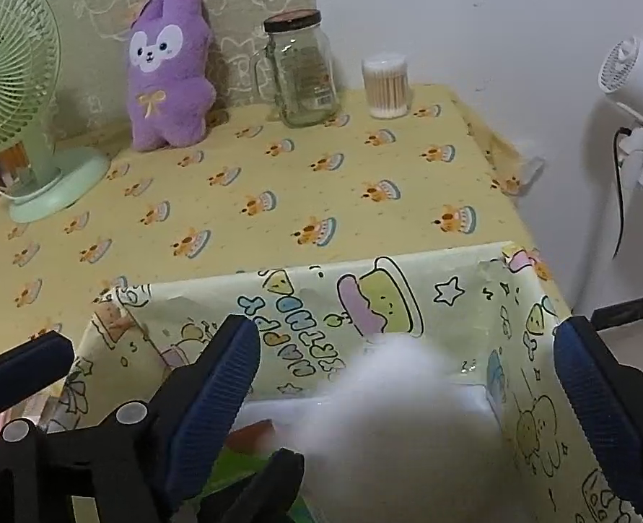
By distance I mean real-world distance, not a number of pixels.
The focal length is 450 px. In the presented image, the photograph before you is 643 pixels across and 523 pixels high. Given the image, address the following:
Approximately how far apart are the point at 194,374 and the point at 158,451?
0.02 metres

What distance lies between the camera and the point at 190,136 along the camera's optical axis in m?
0.56

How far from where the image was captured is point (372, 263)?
0.18 meters

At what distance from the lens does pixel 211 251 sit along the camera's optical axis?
382 mm

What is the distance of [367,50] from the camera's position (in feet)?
1.93

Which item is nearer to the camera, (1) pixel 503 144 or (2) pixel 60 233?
(2) pixel 60 233

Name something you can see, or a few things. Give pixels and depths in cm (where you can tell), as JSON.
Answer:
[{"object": "counter", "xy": [237, 214], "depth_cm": 41.9}, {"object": "white fluffy wad", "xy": [401, 423], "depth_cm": 21.4}, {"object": "purple plush toy", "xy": [167, 69], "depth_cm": 52.0}, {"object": "paper-lined box", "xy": [322, 287], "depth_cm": 18.9}, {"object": "glass jar", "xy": [302, 69]}]

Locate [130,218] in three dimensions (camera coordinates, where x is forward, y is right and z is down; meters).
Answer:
(0.452, -0.210, -0.040)

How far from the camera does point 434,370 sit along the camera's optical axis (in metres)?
0.22

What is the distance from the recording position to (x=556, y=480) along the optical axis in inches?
5.05

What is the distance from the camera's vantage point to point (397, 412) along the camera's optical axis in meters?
0.22

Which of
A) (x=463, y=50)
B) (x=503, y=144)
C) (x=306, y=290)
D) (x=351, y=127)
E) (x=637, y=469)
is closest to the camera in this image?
(x=637, y=469)

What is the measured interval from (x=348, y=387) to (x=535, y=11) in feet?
1.98

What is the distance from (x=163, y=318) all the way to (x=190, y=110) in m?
0.42

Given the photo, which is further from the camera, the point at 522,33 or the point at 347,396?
the point at 522,33

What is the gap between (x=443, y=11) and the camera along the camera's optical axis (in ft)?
1.77

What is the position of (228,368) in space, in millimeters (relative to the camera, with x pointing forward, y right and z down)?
(100, -22, 25)
